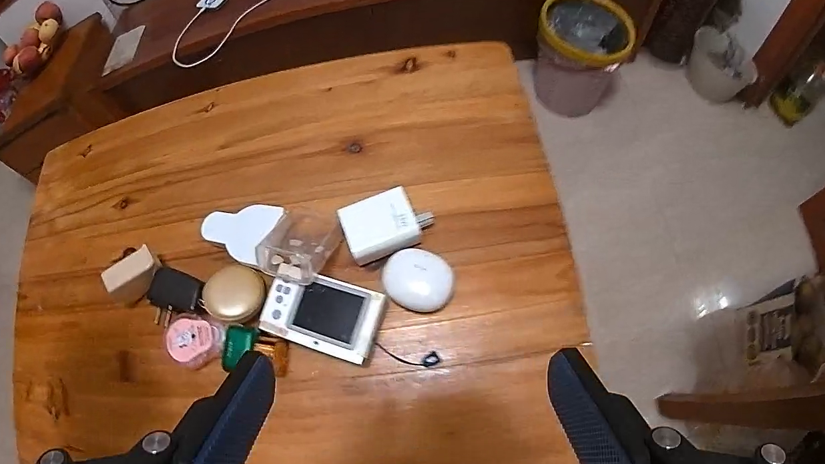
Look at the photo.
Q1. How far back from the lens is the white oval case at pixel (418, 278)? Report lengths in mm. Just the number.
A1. 301

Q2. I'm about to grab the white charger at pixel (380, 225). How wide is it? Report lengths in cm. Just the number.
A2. 5.7

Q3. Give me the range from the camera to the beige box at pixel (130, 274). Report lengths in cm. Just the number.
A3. 29.9

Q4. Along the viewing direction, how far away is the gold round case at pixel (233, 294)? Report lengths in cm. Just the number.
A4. 30.3

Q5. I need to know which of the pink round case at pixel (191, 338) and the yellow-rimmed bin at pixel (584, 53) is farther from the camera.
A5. yellow-rimmed bin

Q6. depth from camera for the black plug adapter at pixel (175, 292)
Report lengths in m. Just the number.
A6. 0.306

